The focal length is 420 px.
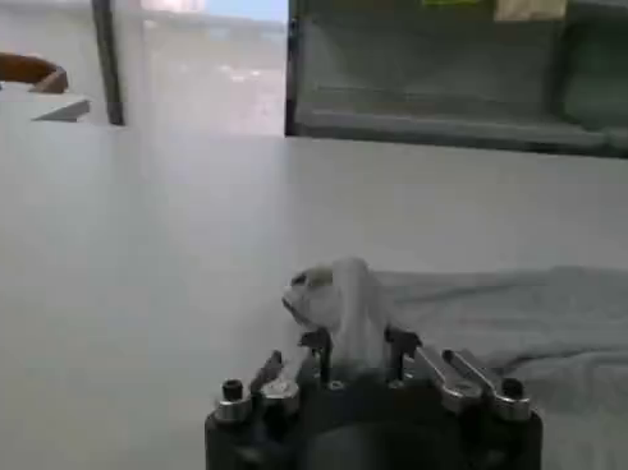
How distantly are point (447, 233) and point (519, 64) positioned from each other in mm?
1390

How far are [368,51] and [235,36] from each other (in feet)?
1.73

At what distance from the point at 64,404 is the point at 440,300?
20.1cm

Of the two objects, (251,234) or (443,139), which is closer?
(251,234)

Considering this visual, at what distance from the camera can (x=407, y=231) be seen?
35.9 cm

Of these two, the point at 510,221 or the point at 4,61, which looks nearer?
the point at 510,221

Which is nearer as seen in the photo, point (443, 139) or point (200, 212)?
point (200, 212)

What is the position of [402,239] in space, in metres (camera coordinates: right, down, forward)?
(0.073, 0.004, 0.346)

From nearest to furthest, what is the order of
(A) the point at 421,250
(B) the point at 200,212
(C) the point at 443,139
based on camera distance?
1. (A) the point at 421,250
2. (B) the point at 200,212
3. (C) the point at 443,139

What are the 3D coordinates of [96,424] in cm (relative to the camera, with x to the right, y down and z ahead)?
(-8.9, 7.8, 17.5)

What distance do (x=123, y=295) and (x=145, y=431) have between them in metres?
0.10

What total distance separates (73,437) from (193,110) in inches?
67.34

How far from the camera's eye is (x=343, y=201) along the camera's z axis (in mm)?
413

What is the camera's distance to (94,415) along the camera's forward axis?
0.588ft

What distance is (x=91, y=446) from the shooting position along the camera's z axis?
0.17 meters

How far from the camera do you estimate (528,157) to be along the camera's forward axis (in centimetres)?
61.9

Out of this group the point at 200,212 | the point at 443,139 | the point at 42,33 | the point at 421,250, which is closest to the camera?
the point at 421,250

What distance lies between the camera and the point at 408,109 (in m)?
1.25

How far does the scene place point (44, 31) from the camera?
5.344ft

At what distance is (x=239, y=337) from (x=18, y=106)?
661mm

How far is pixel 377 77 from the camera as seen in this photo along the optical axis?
1.47 meters

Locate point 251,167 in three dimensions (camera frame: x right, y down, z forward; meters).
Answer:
(-0.071, -0.076, 0.485)

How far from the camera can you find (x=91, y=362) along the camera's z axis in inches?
8.13
